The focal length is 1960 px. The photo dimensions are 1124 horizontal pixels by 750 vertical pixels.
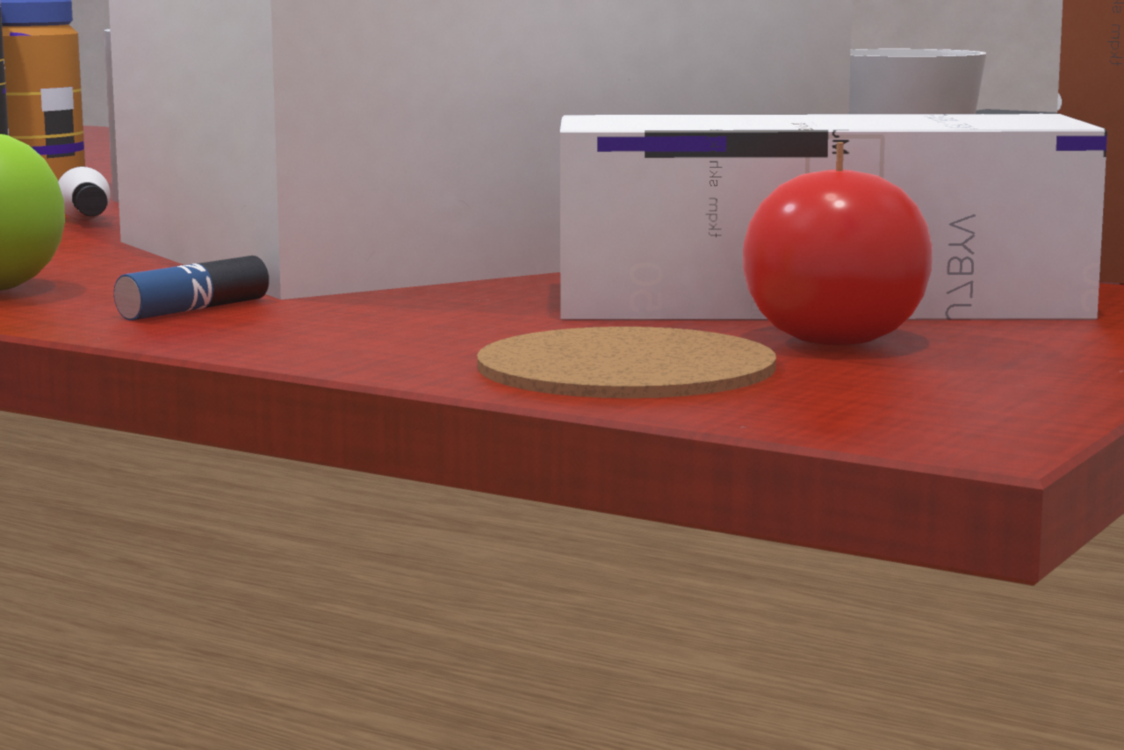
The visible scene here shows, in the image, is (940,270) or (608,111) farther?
(608,111)

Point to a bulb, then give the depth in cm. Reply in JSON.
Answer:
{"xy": [84, 193], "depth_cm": 102.2}

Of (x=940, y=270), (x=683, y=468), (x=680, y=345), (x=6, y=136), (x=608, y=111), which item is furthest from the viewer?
(x=608, y=111)

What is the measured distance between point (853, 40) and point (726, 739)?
6.468ft

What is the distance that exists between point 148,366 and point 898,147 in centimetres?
29.2

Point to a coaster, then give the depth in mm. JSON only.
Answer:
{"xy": [626, 362], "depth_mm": 663}

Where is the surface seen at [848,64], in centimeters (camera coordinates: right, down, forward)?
(13.9, -15.0, 94.5)

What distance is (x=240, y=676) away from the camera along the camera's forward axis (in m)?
2.862

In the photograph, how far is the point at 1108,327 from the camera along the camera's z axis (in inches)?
29.35

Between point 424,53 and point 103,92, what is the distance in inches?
154.05

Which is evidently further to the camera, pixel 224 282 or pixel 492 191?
pixel 492 191

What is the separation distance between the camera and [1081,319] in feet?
2.492

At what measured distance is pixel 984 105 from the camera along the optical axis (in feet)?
13.465

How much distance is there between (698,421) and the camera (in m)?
0.595

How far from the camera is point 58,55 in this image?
3.592 ft

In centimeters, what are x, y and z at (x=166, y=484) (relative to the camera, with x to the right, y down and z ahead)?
(-79.1, 21.9, 391.2)

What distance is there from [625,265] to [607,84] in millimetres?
148

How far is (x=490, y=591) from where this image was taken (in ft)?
10.642

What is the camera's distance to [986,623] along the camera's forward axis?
3.078 meters
